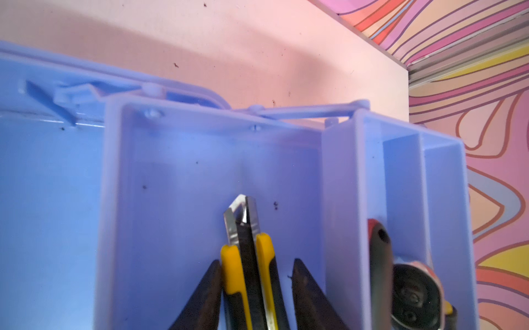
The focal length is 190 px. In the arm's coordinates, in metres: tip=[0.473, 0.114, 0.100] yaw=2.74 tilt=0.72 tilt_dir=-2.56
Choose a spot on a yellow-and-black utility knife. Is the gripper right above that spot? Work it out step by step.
Yellow-and-black utility knife: at (243, 217)
Spot straight below the gripper: (251, 270)
Offset right in the picture ~ -0.003 m
Offset up in the picture ~ 0.024 m
Picture right, in the arm's axes = (cos(yaw), sin(yaw)) = (cos(2.74), sin(2.74)) = (-0.920, 0.391)
Picture up, in the arm's axes = (-sin(yaw), cos(yaw)) = (-0.391, -0.920)
Move = offset right * picture right + offset up * picture up = -0.003 * (-0.920, 0.391) + 0.024 * (-0.391, -0.920) = (-0.007, -0.023) m
Goal = tip + move = (0.473, 0.114) + (-0.007, -0.023) = (0.466, 0.091) m
Distance to move = sqrt((-0.007)**2 + (-0.023)**2) = 0.024 m
Lined up (within 0.02 m)? 0.024 >= 0.02, so no
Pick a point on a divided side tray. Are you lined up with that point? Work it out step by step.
Divided side tray: at (441, 200)
Spot straight below the gripper: (251, 270)
Offset right in the picture ~ 0.137 m
Offset up in the picture ~ 0.030 m
Picture right, in the arm's axes = (cos(yaw), sin(yaw)) = (cos(2.74), sin(2.74)) = (-0.920, 0.391)
Picture up, in the arm's axes = (-sin(yaw), cos(yaw)) = (-0.391, -0.920)
Move = offset right * picture right + offset up * picture up = 0.137 * (-0.920, 0.391) + 0.030 * (-0.391, -0.920) = (-0.138, 0.026) m
Goal = tip + move = (0.473, 0.114) + (-0.138, 0.026) = (0.335, 0.140) m
Distance to move = sqrt((-0.138)**2 + 0.026**2) = 0.140 m
Lined up (within 0.02 m)? 0.140 >= 0.02, so no
